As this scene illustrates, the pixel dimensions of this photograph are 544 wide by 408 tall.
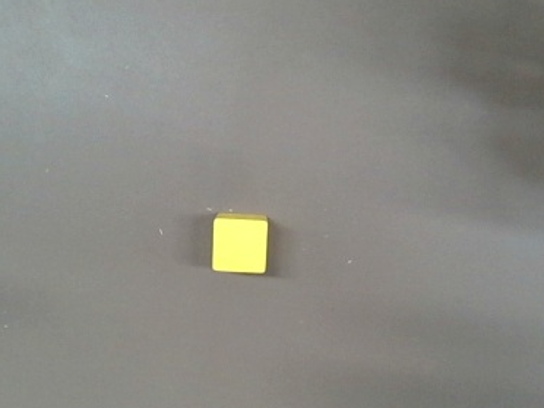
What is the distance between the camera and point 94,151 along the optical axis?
564 millimetres

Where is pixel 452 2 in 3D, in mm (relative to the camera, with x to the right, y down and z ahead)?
(173, -193, 554)

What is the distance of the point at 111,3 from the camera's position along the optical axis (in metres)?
0.55

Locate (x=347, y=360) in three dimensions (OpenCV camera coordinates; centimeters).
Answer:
(7.9, 16.4, 58.6)

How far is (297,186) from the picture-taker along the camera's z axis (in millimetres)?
569

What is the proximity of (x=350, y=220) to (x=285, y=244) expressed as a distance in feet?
0.23

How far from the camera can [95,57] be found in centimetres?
55.5

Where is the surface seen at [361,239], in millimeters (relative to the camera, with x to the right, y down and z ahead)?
(91, 36, 574)

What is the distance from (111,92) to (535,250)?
0.45 meters

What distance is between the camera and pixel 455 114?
1.848 ft

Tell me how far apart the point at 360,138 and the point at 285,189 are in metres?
0.09

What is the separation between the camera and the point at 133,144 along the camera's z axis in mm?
564

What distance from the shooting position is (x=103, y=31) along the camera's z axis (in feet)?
1.81

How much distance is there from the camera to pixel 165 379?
58.7 centimetres

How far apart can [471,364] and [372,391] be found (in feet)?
0.35

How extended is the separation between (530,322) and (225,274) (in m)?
0.32

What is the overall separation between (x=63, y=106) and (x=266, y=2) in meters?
0.22

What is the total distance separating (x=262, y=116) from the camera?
1.844 feet
